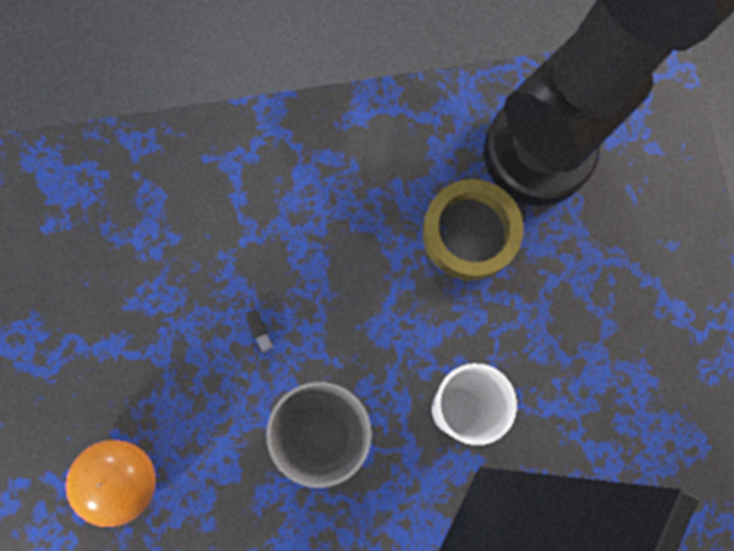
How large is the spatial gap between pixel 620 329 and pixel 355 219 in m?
0.30

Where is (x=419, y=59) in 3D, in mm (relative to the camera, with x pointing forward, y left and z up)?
(1763, -120, 495)

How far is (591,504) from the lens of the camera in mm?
359

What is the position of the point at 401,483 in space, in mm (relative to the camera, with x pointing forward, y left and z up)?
(744, -35, -210)

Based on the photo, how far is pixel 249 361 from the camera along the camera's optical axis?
0.76 metres

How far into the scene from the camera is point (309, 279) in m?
0.79

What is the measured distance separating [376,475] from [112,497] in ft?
0.83

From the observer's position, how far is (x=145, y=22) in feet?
5.72

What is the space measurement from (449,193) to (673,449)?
356 mm

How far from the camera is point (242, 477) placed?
2.418ft

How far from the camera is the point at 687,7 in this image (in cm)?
46.5

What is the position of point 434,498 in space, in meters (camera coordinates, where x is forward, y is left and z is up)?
(0.743, -0.069, -0.226)

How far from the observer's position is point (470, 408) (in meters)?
0.76

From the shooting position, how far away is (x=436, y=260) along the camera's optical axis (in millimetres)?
784

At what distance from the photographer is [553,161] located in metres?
0.71

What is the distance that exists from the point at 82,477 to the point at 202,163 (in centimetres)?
34.3

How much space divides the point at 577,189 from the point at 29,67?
4.502 feet
